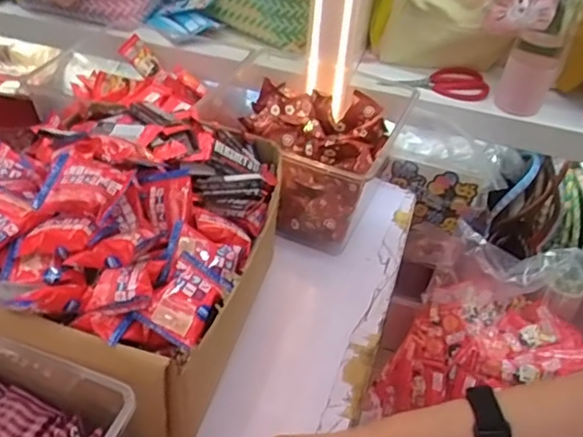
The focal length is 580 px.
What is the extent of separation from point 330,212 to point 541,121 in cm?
35.8

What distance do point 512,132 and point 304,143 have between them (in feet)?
1.003

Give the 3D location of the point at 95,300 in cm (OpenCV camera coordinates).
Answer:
(-15.1, 6.3, 44.5)

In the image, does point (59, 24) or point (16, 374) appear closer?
point (16, 374)

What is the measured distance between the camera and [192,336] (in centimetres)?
45.8

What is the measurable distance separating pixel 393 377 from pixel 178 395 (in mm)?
699

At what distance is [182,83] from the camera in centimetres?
94.6

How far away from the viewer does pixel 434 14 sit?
864 millimetres

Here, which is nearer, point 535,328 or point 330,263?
point 330,263

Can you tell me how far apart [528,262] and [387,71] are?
37.6 cm

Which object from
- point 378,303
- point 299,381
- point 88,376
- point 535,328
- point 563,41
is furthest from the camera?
point 535,328

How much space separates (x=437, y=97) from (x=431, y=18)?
0.119 m

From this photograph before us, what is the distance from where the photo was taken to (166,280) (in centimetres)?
48.9

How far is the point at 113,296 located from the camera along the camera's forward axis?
0.436 metres

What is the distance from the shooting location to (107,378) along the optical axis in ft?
1.445

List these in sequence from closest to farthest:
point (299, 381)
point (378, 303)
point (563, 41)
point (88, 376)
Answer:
point (88, 376) < point (299, 381) < point (378, 303) < point (563, 41)

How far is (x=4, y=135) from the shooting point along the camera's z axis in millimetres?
1284

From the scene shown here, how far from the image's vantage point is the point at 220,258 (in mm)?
511

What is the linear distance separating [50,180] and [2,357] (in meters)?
0.153

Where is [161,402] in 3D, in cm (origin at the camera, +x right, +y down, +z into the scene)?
(-10.3, 14.5, 45.6)

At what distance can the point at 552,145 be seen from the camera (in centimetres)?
84.5

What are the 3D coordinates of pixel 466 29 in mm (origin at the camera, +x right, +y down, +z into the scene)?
(256, -277, 847)

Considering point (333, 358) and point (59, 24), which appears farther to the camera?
point (59, 24)
